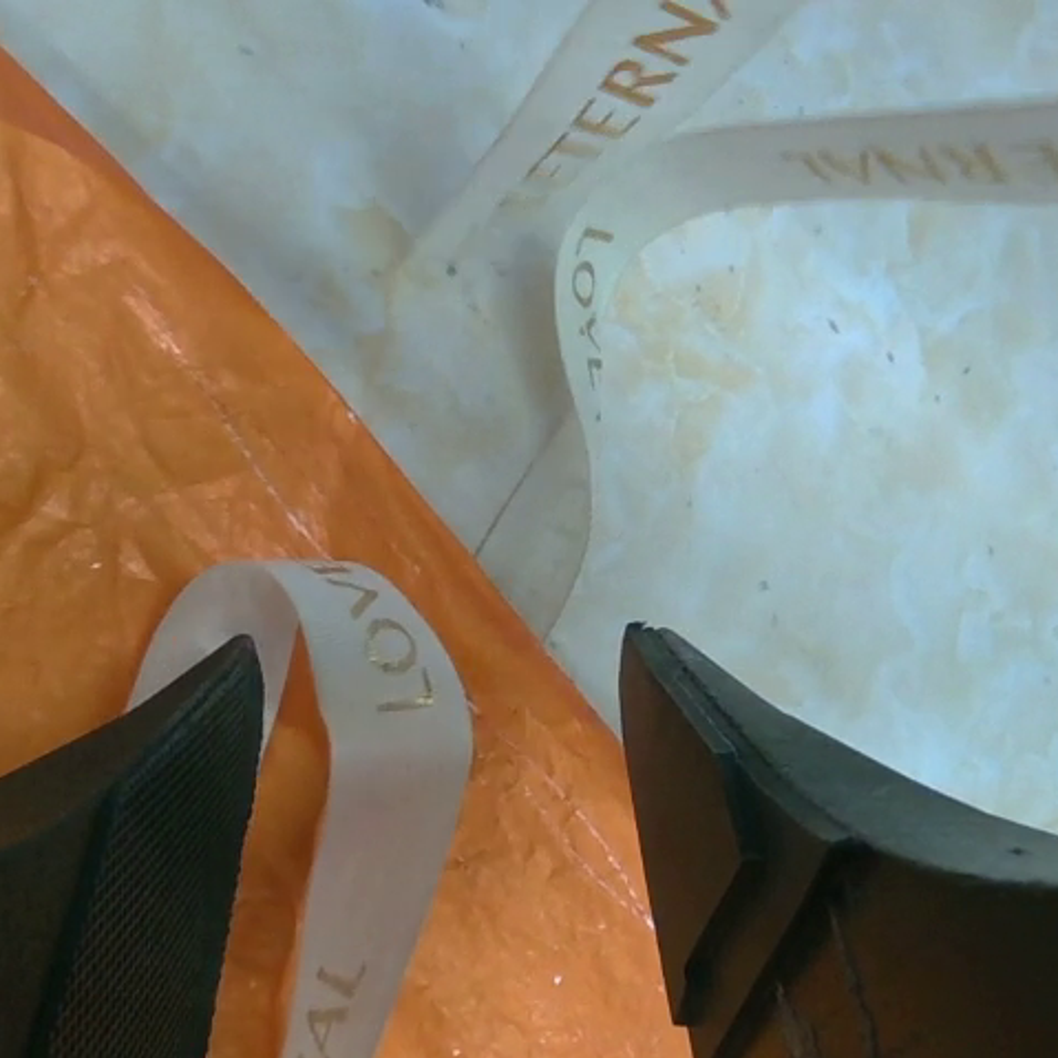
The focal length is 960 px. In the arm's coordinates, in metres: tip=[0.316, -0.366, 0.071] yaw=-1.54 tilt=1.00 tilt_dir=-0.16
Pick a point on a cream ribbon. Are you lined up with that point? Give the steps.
Cream ribbon: at (387, 690)
Where the gripper would land if lowered vertically: (451, 653)
Error right in the picture ≈ -0.010 m
Error up in the picture ≈ -0.006 m
Picture right, in the arm's axes = (cos(yaw), sin(yaw)) = (cos(-1.54), sin(-1.54)) = (0.031, -1.000)
Picture up, in the arm's axes = (-sin(yaw), cos(yaw)) = (1.000, 0.031)
Move = error right × picture right + error up × picture up = -0.010 × (0.031, -1.000) + (-0.006) × (1.000, 0.031) = (-0.006, 0.010) m
New position = tip + move = (0.316, -0.366) + (-0.006, 0.010) = (0.310, -0.356) m
Length of the move = √((-0.006)² + 0.010²) = 0.012 m
Lined up (within 0.02 m)? 0.012 < 0.02, so yes
